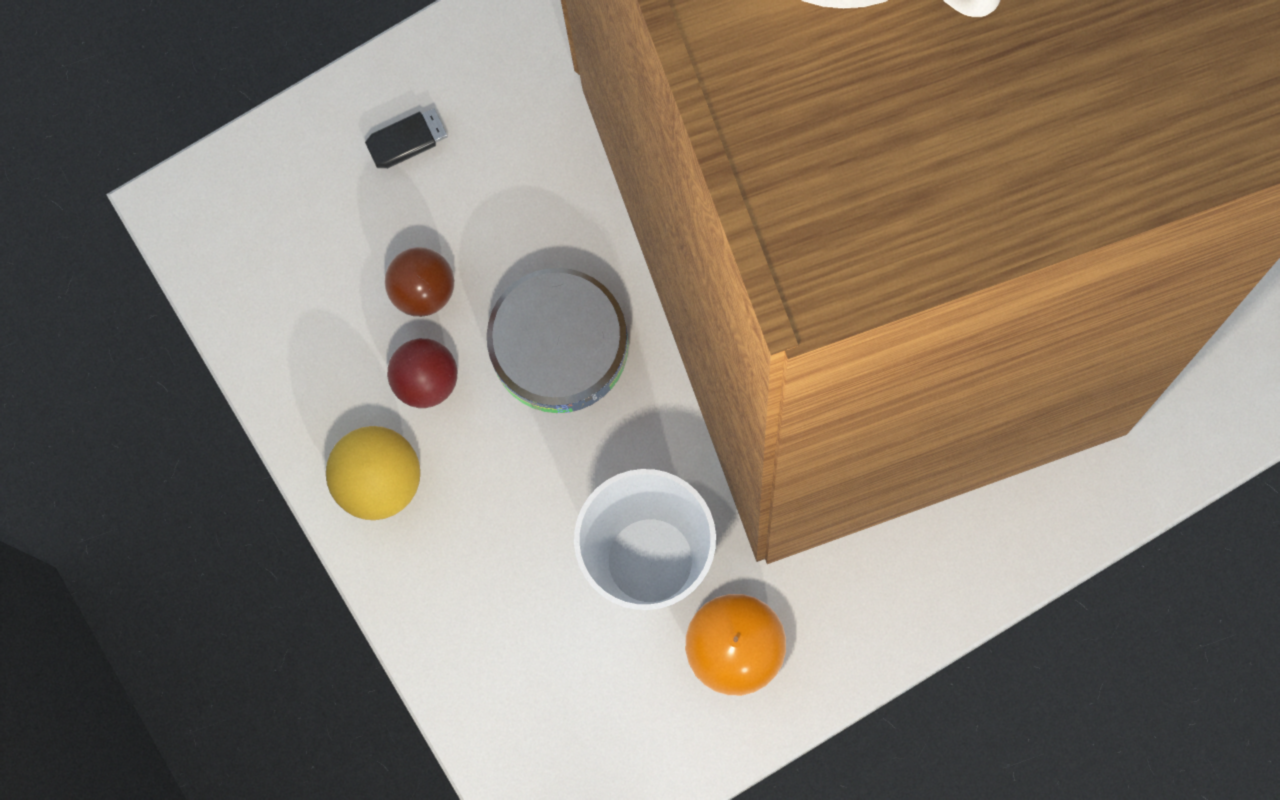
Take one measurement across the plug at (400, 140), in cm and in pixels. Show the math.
Real span ≈ 4.7 cm
Opposite edges: (371, 154), (440, 122)
Span in the image = √((440 − 371)² + (154 − 122)²) = 76 px
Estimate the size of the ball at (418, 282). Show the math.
Real span ≈ 4.2 cm
Opposite edges: (395, 306), (443, 257)
Span in the image = √((443 − 395)² + (306 − 257)²) = 69 px
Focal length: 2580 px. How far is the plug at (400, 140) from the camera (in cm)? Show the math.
Distance = focal length × real span / span in the image = 2580 × 4.7 / 76 = 159.6 cm
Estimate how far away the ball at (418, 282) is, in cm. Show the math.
Distance = focal length × real span / span in the image = 2580 × 4.2 / 69 = 157.0 cm
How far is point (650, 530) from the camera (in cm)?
156.4
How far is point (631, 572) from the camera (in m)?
1.560
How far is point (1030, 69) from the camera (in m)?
0.976
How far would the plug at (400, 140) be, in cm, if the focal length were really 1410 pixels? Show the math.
Distance = focal length × real span / span in the image = 1410 × 4.7 / 76 = 87.2 cm
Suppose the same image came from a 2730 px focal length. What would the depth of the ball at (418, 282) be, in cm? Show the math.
Distance = focal length × real span / span in the image = 2730 × 4.2 / 69 = 166.2 cm
